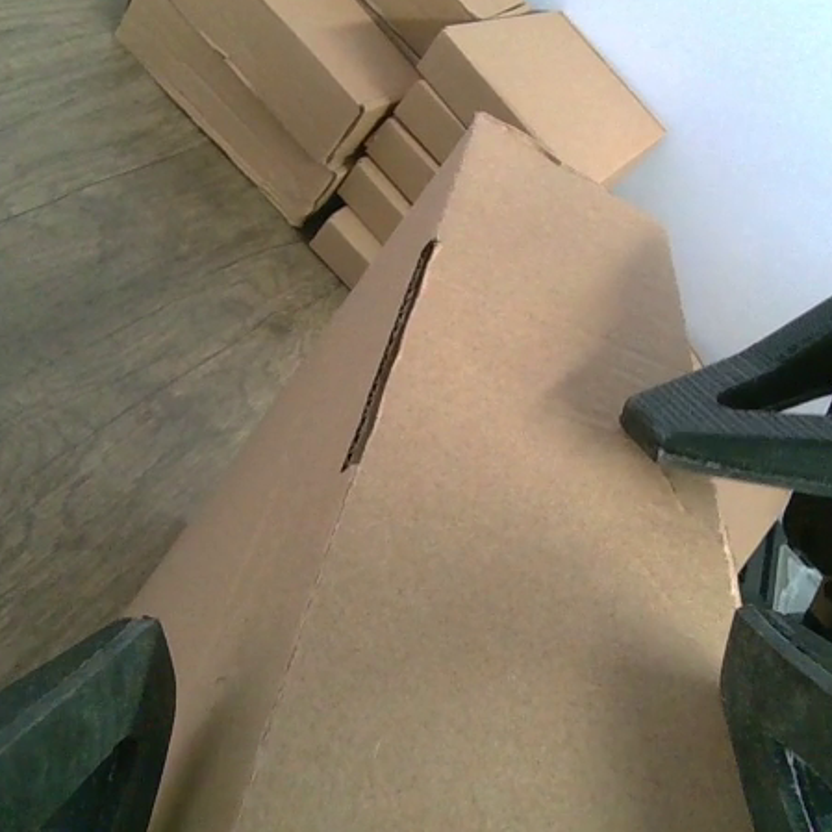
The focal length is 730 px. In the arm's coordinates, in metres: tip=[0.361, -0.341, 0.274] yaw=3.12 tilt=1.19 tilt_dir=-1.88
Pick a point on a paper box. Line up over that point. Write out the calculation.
Paper box: at (367, 191)
Spot straight below the gripper: (447, 658)
Gap right in the image ≈ 0.081 m, ignoring height (the point only appears left of the landing spot because of the viewpoint)
Gap up in the image ≈ 0.384 m
Image right, in the arm's axes = (cos(yaw), sin(yaw)) = (cos(3.12), sin(3.12)) = (-1.000, 0.022)
Image up, in the arm's axes = (-sin(yaw), cos(yaw)) = (-0.022, -1.000)
Move = gap right × image right + gap up × image up = 0.081 × (-1.000, 0.022) + 0.384 × (-0.022, -1.000) = (-0.089, -0.382) m
New position = tip + move = (0.361, -0.341) + (-0.089, -0.382) = (0.272, -0.723) m
Distance to move = √((-0.089)² + (-0.382)²) = 0.392 m
Lined up already (within 0.02 m)? 0.392 ≥ 0.02, so no
